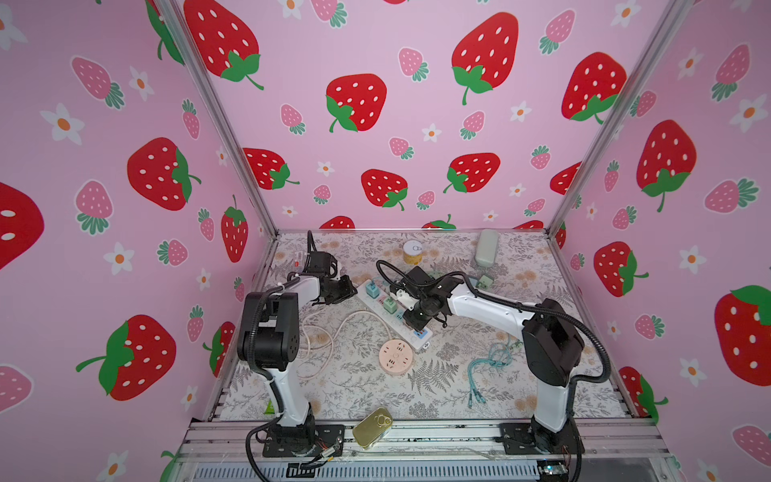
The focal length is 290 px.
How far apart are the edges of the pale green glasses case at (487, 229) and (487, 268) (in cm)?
18.7
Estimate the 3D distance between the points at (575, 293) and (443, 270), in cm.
50.1
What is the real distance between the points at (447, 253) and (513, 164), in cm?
40.3
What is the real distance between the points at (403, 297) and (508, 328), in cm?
34.8
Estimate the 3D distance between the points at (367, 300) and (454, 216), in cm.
52.4
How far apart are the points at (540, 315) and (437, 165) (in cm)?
68.7
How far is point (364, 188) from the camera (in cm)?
112.2
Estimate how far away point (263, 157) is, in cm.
102.0
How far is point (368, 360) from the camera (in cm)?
89.8
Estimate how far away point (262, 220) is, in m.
1.194
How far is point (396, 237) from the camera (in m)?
1.228
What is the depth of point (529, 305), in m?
0.534
